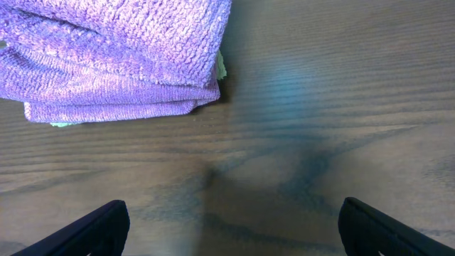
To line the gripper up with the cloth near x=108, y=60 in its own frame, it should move 70 mm left and 49 mm up.
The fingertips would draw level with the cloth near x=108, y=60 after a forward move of 67 mm.
